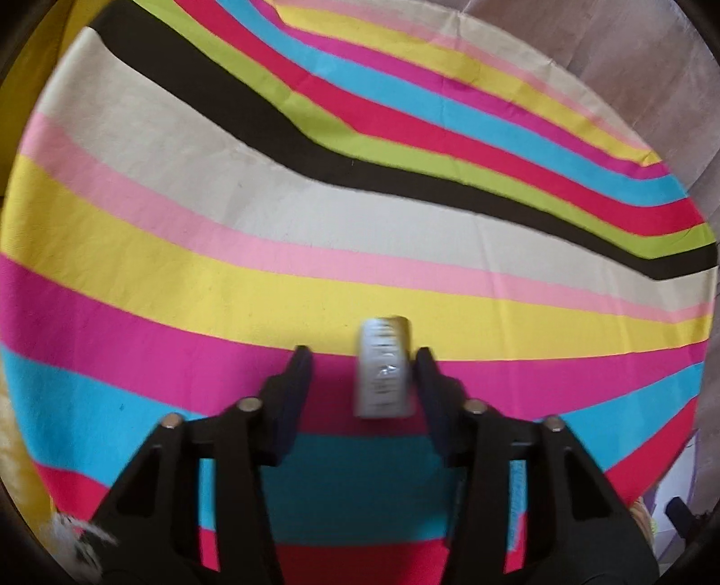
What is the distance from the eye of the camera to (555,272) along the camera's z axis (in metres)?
0.207

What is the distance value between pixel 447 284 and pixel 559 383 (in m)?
0.113

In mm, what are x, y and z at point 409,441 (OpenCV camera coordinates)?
(23, 81, 123)

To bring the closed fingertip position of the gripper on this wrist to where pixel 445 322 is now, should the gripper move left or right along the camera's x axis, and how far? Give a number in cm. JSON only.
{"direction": "right", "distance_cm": 5.0}

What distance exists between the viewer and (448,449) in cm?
6.4

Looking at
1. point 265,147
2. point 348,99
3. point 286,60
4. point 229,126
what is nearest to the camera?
point 229,126

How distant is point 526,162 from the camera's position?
305 mm

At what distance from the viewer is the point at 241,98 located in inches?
5.86

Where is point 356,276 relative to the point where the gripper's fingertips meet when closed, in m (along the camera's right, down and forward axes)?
(-0.004, -0.038, 0.035)

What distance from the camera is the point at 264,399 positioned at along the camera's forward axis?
0.266ft

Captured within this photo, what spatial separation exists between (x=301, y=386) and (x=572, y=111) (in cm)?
55.9

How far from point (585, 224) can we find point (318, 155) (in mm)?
339

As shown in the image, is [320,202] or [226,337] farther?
[320,202]

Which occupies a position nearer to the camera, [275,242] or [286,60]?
[275,242]

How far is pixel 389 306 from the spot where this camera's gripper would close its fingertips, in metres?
0.039

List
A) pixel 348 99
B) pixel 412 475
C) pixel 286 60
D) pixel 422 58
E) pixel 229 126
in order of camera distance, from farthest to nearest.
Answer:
pixel 422 58, pixel 348 99, pixel 286 60, pixel 229 126, pixel 412 475

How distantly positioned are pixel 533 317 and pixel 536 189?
0.192 meters

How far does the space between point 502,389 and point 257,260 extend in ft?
0.547

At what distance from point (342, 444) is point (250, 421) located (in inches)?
2.53

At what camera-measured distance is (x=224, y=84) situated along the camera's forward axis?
0.136 metres

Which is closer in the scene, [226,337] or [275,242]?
[226,337]

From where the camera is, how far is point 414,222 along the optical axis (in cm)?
19.8

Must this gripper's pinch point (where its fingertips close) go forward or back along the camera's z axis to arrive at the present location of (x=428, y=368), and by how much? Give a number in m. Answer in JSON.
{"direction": "back", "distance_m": 0.028}

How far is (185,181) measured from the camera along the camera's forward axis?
0.131 metres

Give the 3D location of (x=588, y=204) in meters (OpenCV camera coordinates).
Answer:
(0.341, -0.119, 0.305)

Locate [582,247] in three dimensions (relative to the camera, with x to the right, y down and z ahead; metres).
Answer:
(0.249, -0.040, 0.242)

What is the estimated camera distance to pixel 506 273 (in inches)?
7.56
